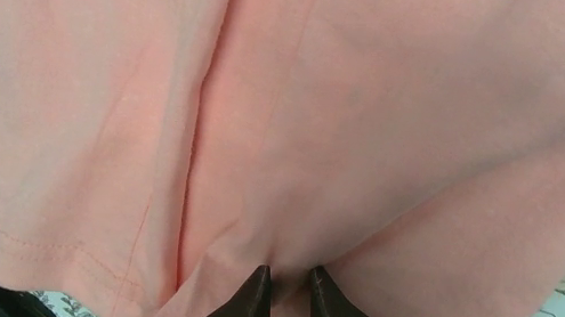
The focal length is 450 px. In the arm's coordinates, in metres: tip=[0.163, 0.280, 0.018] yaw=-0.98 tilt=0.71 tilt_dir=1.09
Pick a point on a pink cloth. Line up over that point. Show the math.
Pink cloth: pixel (421, 116)
Going straight down, the gripper lands at: (289, 275)
Gap right in the image: about 0.040 m
Gap up in the image: about 0.052 m
Image right, in the arm's axes = (cos(yaw), sin(yaw)) = (cos(-0.98), sin(-0.98)) = (0.557, -0.830)
Image up, in the arm's axes = (-sin(yaw), cos(yaw)) = (0.830, 0.557)
Move = gap right * image right + gap up * image up = 0.040 * (0.557, -0.830) + 0.052 * (0.830, 0.557) = (0.065, -0.004) m
Target = tip + move = (0.163, 0.280) + (0.065, -0.004) = (0.228, 0.276) m
Length of the move = sqrt(0.065^2 + (-0.004)^2) = 0.065 m
Lined up before the move (within 0.02 m)? 0.065 >= 0.02, so no
